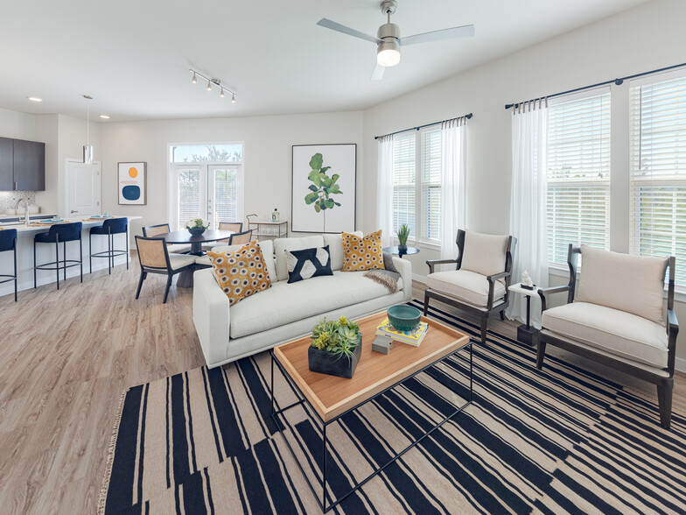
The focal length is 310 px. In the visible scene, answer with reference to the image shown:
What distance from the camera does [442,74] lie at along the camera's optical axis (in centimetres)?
422

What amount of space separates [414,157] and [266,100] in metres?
2.77

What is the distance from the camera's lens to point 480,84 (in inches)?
154

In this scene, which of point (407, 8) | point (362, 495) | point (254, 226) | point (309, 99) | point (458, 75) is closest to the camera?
point (362, 495)

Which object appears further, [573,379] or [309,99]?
[309,99]

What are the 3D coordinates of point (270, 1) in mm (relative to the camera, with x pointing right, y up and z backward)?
(-624, 2212, -2717)

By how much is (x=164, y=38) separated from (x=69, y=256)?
3.76m

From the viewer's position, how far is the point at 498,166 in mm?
3785

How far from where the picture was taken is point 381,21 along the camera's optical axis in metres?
2.98

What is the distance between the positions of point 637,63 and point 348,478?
3.80 m

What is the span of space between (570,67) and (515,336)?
8.77 feet

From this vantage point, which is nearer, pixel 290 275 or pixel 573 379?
pixel 573 379

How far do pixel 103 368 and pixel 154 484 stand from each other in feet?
4.64

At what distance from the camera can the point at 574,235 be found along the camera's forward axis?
3145 mm

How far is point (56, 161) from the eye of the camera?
647cm

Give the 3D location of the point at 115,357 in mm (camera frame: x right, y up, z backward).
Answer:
(-1885, -832, -2609)

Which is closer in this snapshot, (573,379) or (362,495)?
(362,495)

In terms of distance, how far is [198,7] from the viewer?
2.82 metres

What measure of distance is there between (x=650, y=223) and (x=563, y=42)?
1948 mm

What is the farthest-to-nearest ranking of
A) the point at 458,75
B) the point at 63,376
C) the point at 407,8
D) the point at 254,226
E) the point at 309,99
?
the point at 254,226 → the point at 309,99 → the point at 458,75 → the point at 407,8 → the point at 63,376

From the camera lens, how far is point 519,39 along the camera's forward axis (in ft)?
10.7

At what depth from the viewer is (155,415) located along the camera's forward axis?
1922mm

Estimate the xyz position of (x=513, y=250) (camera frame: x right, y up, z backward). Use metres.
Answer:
(1.87, 0.08, -3.46)
